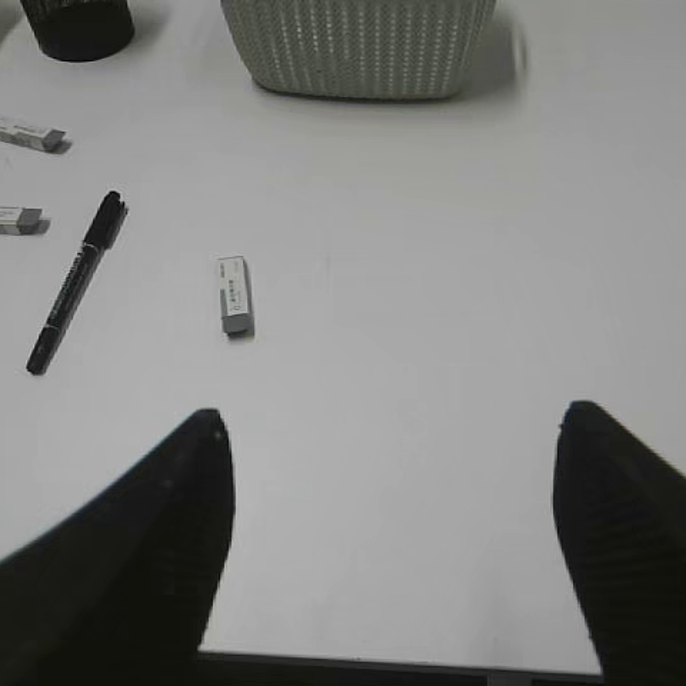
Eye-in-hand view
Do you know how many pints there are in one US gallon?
Eight pints
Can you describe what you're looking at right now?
I see a white tabletop with a black marker, a few small rectangular erasers in paper sleeves, a woven-look basket and a dark round container at the far side, with my two dark gripper fingers in the foreground.
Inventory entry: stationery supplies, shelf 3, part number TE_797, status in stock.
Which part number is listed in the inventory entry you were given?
The part number listed is TE_797.
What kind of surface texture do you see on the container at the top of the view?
A woven-looking texture
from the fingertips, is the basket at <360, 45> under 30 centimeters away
no
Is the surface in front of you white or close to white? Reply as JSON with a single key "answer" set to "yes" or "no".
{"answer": "yes"}
